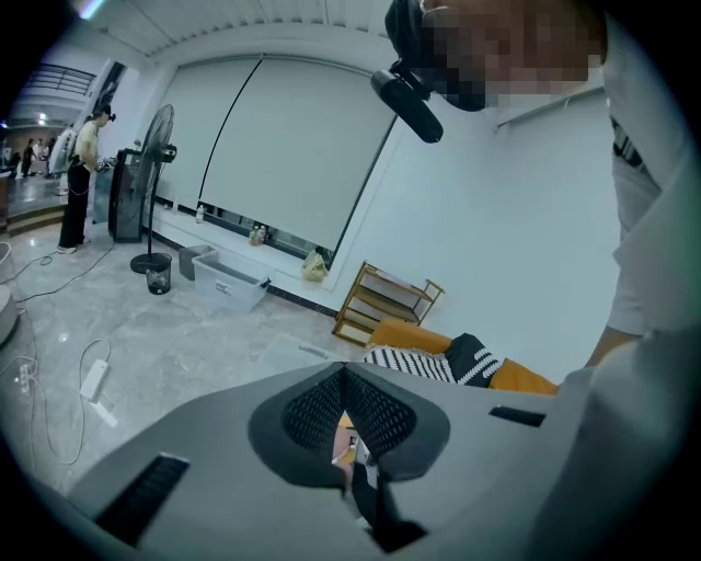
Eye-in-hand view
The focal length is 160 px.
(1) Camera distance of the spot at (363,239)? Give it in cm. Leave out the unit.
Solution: 142.1
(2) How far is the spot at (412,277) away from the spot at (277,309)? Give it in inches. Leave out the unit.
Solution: 51.4
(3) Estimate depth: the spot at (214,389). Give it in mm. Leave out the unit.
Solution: 592
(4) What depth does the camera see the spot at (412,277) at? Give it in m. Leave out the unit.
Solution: 1.534
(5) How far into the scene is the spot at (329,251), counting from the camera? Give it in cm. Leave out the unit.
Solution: 162.4
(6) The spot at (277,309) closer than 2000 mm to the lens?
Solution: yep
